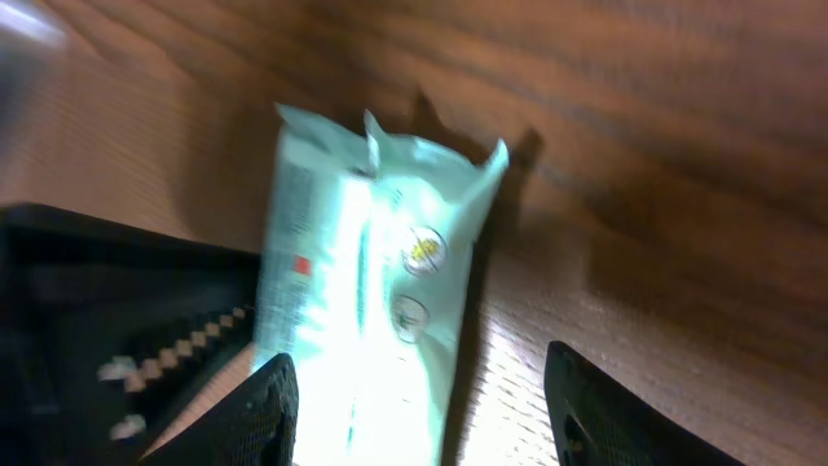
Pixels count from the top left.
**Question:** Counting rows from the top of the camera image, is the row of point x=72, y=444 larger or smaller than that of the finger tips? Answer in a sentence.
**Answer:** The row number is larger for point x=72, y=444.

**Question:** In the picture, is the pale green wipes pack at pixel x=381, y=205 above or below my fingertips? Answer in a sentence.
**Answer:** The pale green wipes pack at pixel x=381, y=205 appears above the fingertips in the picture.

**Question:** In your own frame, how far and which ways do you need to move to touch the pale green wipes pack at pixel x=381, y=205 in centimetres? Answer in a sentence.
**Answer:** Your fingertips get to the pale green wipes pack at pixel x=381, y=205 if you move the hand 0.8 cm left, 3.0 cm up and 3.6 cm forward.

